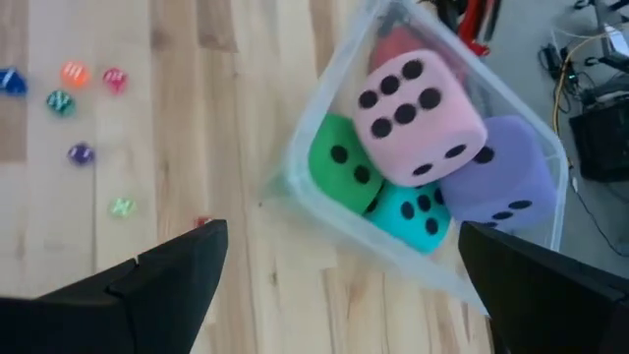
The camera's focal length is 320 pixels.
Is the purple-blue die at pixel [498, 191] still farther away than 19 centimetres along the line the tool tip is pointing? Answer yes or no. no
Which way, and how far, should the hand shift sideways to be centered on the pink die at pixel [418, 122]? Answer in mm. My estimate is 61 millimetres to the right.
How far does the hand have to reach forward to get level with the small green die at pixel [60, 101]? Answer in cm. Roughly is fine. Roughly 16 centimetres ahead of the tips.
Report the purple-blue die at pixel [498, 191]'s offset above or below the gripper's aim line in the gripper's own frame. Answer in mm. You'd move 41 millimetres down.
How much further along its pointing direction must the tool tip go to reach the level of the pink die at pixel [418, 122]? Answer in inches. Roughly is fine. Looks like 5 inches.
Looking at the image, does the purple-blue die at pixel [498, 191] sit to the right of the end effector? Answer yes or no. yes
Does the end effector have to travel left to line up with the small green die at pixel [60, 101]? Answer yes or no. yes
